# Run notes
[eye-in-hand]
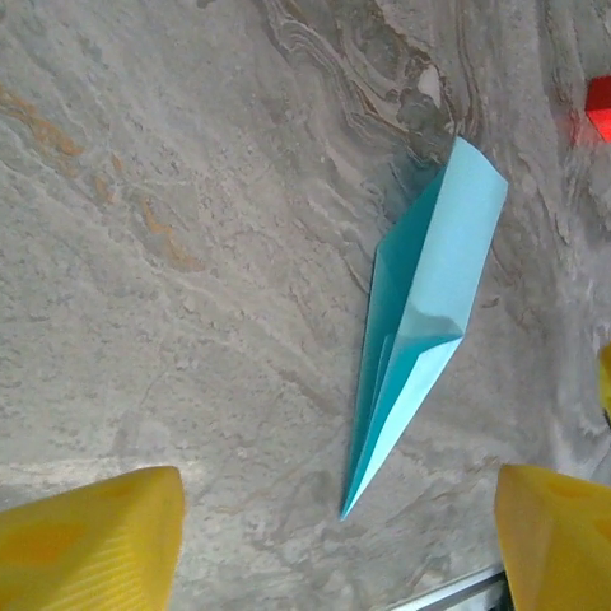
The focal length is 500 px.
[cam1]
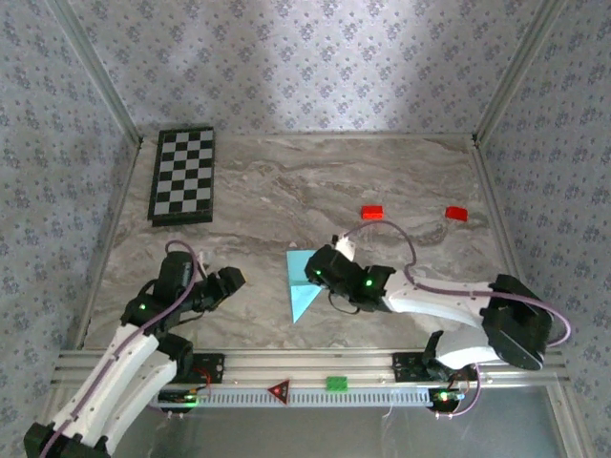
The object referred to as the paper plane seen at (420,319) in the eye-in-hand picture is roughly 7.5 inches long.
